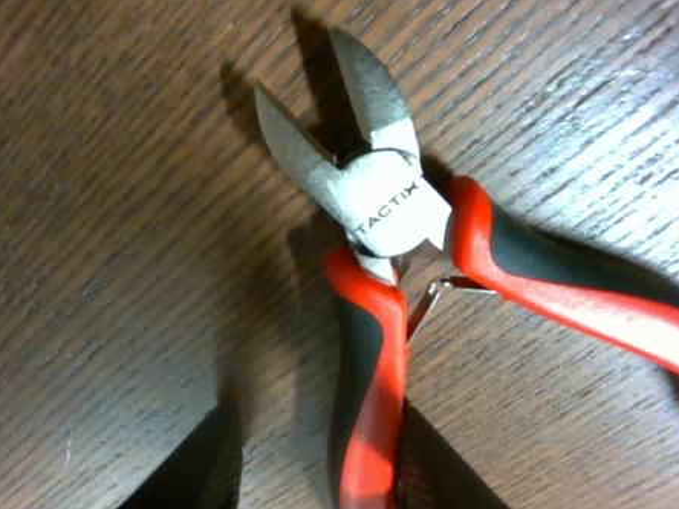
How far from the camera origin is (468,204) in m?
0.070

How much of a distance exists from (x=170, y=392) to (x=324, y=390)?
0.029 m

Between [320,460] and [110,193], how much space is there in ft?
0.217

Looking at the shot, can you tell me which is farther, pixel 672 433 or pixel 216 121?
pixel 672 433

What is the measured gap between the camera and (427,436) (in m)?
0.079

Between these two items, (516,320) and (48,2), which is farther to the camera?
(516,320)

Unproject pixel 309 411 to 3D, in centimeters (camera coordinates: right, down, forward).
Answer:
(-0.6, 3.0, 9.5)

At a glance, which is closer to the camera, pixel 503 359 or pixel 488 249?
pixel 488 249

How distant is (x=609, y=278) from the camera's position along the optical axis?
0.257ft

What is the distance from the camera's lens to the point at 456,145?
0.074 meters

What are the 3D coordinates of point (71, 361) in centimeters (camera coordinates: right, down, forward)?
(-4.9, 2.0, 8.8)

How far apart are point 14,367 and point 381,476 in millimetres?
69

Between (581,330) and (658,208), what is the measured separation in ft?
0.074

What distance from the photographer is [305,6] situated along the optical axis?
2.52 inches

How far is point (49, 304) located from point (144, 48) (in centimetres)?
4.7

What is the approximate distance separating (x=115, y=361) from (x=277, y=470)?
4.0 centimetres

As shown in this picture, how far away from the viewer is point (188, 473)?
66mm

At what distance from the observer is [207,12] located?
64mm

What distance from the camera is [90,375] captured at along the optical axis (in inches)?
3.51

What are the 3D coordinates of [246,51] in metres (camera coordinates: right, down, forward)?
(-0.013, -0.028, 0.066)

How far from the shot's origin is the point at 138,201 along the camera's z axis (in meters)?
0.075
